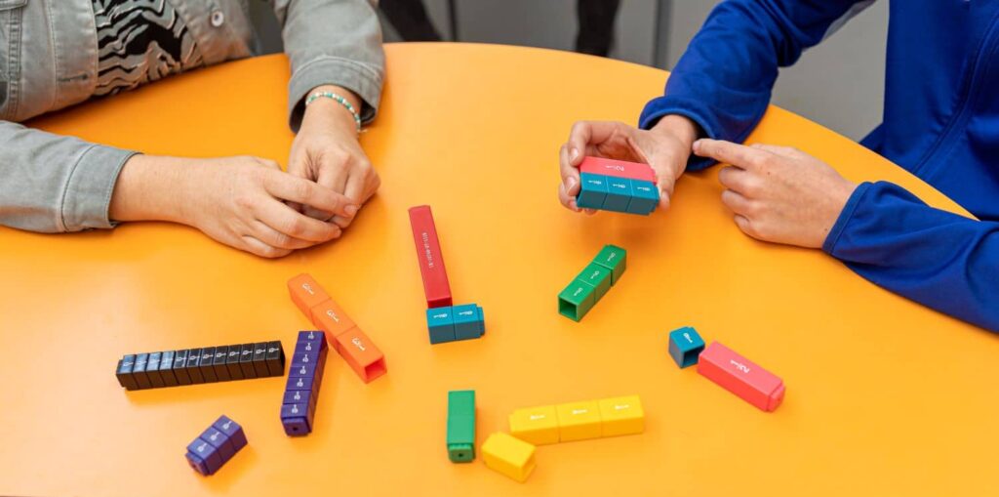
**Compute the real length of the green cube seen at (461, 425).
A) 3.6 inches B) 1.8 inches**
B

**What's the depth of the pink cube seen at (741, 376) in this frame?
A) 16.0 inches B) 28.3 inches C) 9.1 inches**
B

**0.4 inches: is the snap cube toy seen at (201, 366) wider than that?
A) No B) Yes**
B

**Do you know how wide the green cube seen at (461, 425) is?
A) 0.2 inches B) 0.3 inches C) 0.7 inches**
C

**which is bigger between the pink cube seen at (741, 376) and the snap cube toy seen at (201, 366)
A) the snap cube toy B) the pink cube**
A

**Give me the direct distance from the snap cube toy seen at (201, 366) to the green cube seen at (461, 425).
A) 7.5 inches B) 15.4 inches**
A

